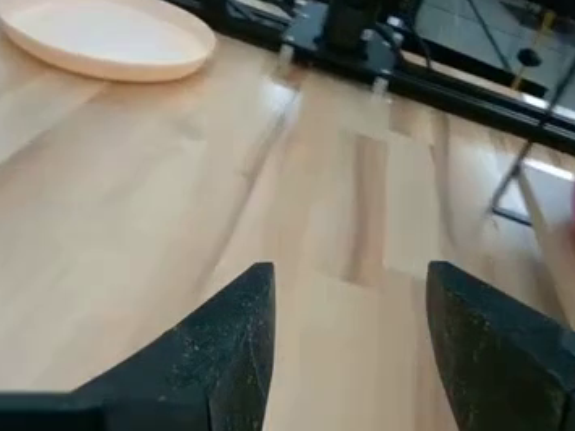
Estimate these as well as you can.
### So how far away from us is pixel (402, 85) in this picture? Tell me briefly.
Roughly 58.1 centimetres from the viewpoint.

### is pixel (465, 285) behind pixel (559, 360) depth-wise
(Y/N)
Y.

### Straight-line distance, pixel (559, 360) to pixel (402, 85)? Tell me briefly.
Roughly 54.9 centimetres.

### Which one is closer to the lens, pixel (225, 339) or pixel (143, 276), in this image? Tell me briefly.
Pixel (225, 339) is in front.

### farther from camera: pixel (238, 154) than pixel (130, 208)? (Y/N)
Y.

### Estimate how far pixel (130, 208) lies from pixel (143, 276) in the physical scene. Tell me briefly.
Approximately 5.6 centimetres.

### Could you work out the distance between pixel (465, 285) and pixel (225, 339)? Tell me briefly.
Close to 4.4 centimetres.

